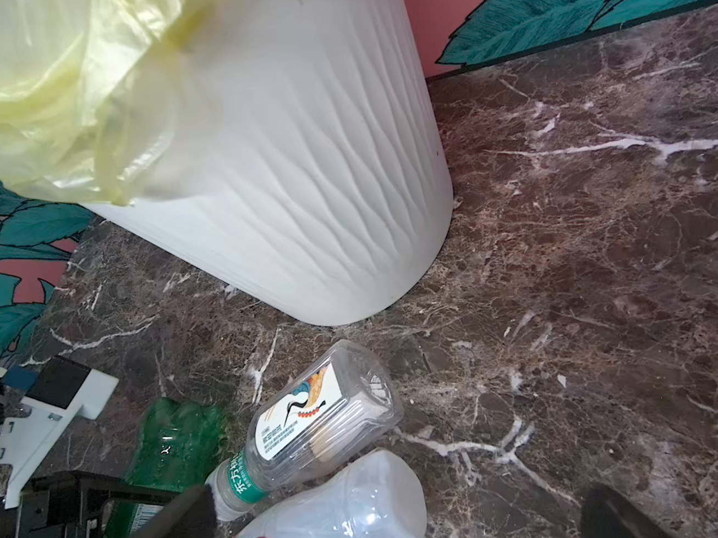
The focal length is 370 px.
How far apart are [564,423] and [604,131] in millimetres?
234

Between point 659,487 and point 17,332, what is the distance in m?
0.85

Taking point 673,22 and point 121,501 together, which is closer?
point 121,501

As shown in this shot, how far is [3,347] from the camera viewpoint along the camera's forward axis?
0.63m

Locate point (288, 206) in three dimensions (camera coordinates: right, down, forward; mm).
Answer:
(-37, -31, 209)

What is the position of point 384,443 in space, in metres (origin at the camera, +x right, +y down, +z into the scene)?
(0.021, 0.126, 0.275)

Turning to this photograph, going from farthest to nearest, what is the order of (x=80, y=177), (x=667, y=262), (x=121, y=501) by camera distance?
(x=121, y=501) > (x=667, y=262) > (x=80, y=177)

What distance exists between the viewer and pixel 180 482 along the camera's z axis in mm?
307

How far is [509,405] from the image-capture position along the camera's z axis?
0.803ft

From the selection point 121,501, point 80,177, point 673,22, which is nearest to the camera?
point 80,177

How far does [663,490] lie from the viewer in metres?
0.18

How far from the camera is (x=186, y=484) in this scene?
0.31 m

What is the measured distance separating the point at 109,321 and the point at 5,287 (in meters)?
0.25

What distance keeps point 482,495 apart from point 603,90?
337mm

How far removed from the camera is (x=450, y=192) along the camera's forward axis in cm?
33.3

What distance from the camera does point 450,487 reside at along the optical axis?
0.784 feet

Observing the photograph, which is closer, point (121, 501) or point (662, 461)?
point (662, 461)

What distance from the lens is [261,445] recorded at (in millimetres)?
258

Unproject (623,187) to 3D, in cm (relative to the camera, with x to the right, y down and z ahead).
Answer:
(21.0, -6.0, 27.6)

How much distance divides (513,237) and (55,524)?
35.9 cm

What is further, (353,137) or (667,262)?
(667,262)

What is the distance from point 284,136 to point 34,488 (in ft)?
0.82

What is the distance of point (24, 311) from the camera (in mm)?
656
